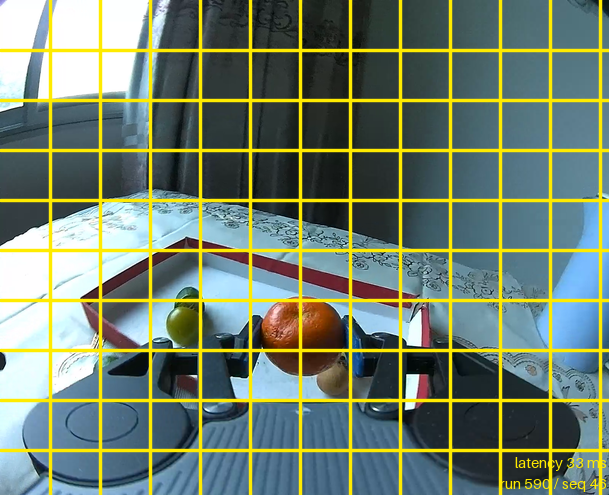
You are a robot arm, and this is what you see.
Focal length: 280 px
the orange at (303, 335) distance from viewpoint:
111 mm
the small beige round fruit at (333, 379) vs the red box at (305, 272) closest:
the small beige round fruit
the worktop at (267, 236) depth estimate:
483 mm
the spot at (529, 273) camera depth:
798 mm
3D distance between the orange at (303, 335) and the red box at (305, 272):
227 mm
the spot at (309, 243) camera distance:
476 mm
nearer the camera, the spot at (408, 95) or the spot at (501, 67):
the spot at (501, 67)
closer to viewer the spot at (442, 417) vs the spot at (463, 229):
the spot at (442, 417)
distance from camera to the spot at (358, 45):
996 mm
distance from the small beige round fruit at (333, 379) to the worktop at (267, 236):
316 mm
